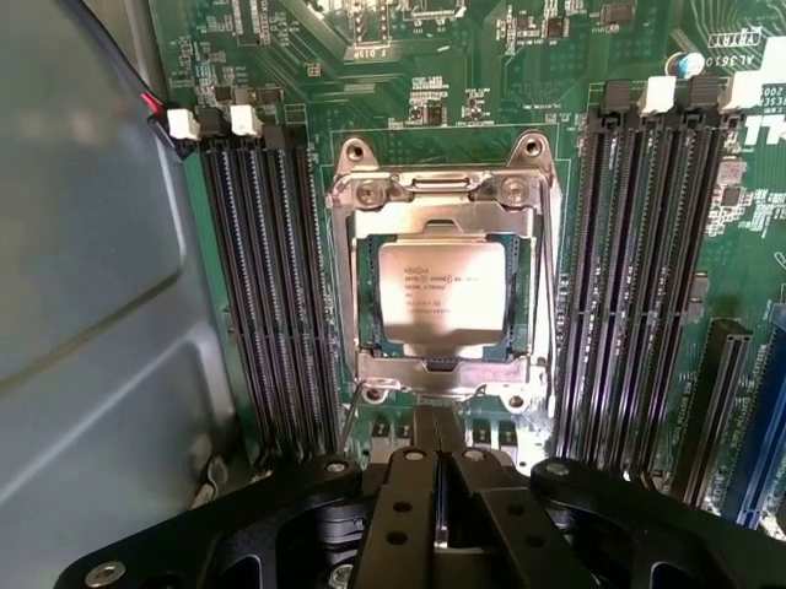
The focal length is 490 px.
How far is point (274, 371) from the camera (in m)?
0.197
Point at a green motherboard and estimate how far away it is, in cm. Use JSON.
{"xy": [405, 74], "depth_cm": 14.6}
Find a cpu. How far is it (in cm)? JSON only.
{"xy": [440, 291], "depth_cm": 16.4}
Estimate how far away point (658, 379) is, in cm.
17.0
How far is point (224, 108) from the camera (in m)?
0.158
